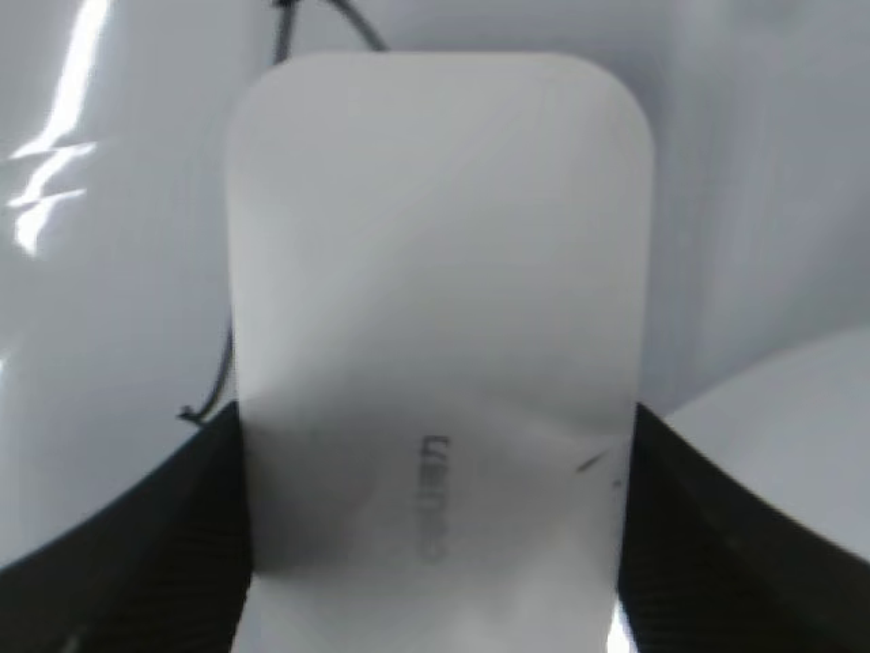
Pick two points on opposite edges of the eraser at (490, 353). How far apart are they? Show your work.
Physical size ≈ 6.4 cm
Edges: (235, 353), (640, 353)
Size in the image = 640 − 235 = 405 px
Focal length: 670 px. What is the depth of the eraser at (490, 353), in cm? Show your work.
Distance from the camera = focal length × physical size / size in the image = 670 × 6.4 / 405 = 10.6 cm
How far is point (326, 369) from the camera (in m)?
0.106
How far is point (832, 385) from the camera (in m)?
0.138
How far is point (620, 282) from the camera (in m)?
0.101
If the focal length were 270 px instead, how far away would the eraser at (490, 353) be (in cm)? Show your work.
Distance from the camera = focal length × physical size / size in the image = 270 × 6.4 / 405 = 4.3 cm
